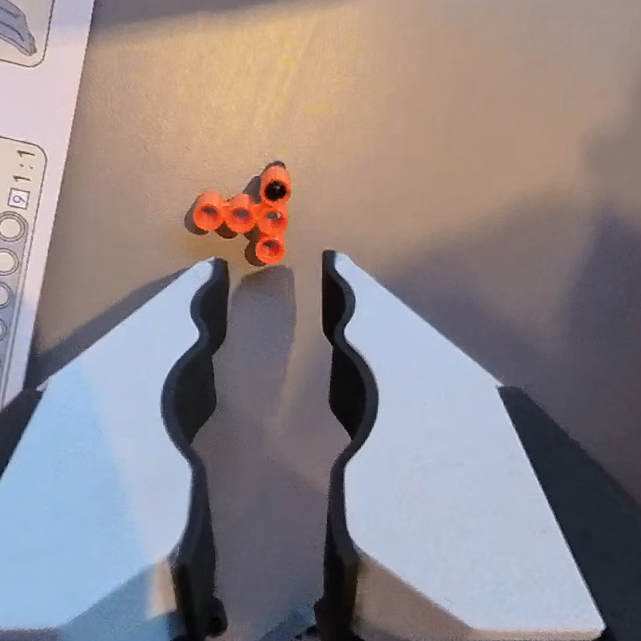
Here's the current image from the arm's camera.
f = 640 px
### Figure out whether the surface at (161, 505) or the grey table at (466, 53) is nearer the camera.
the surface at (161, 505)

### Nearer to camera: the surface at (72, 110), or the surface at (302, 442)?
the surface at (72, 110)

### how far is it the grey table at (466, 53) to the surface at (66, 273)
0.123 metres

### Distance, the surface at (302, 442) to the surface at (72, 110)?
0.107 metres

